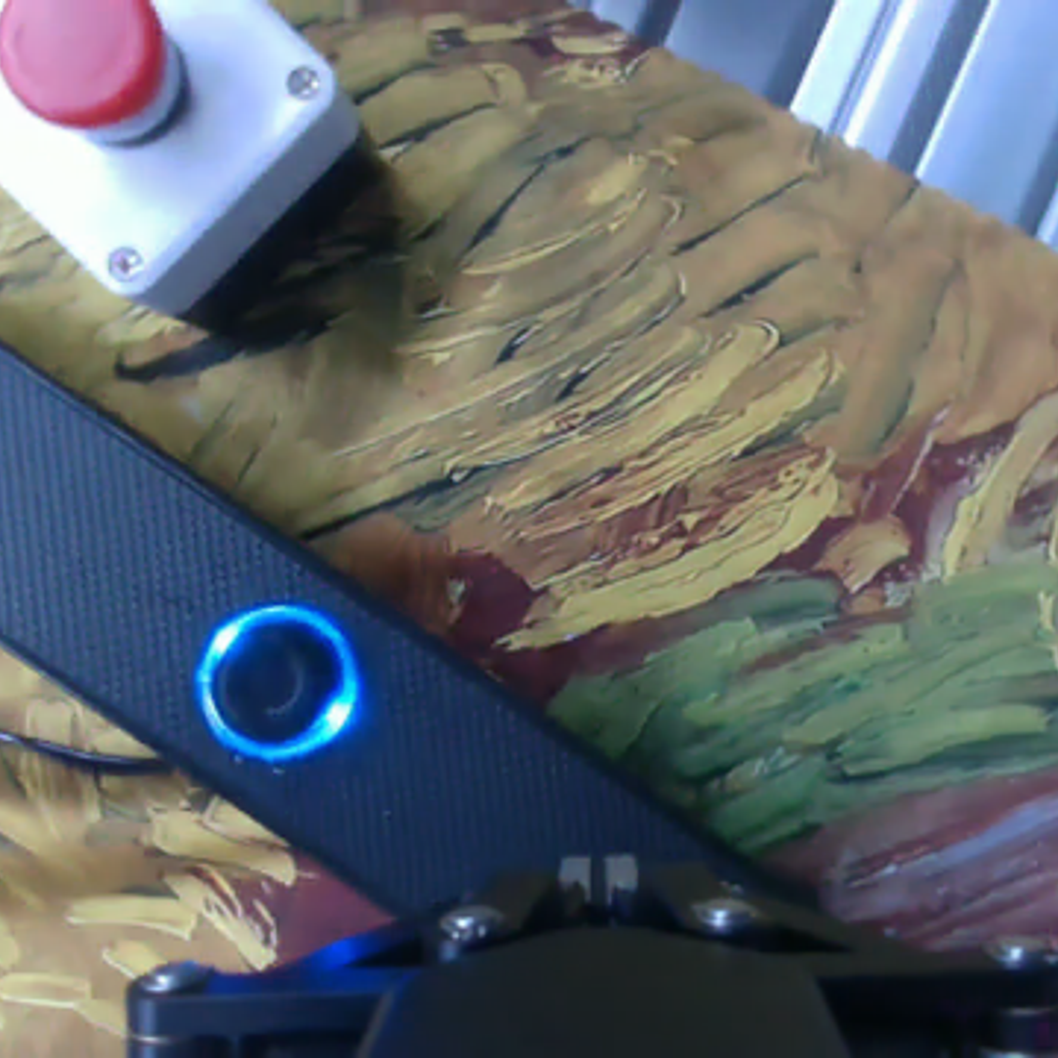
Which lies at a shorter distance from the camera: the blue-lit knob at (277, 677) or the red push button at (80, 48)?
the red push button

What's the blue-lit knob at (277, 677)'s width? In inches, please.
1.4 inches

